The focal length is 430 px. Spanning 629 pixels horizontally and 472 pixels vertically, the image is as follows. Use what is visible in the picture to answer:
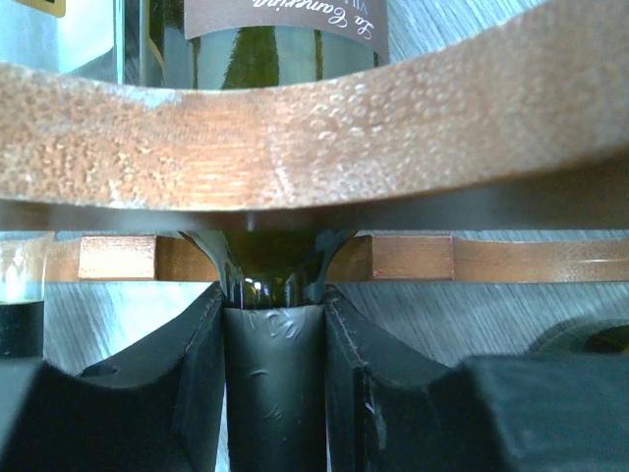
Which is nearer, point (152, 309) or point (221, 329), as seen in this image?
point (221, 329)

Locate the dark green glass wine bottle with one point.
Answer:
(274, 268)

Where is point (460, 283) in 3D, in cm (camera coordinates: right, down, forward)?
(6.0, 2.0, 18.0)

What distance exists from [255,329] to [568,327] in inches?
5.21

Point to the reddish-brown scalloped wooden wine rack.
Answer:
(262, 138)

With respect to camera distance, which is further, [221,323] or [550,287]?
[550,287]

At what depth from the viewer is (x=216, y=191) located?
2.41 inches

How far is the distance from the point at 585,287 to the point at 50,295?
222 mm

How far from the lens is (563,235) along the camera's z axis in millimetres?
185

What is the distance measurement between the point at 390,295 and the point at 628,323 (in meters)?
0.081

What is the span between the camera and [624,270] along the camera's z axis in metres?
0.154

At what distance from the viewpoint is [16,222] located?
0.064 meters

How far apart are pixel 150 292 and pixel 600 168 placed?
161mm

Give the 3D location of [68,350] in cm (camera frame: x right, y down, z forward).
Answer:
(-10.1, 4.7, 16.6)

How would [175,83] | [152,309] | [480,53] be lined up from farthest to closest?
[152,309] > [175,83] > [480,53]

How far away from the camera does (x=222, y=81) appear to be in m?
0.096

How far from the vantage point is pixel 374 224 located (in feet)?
0.248

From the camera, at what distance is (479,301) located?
179mm

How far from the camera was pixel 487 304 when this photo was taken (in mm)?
179
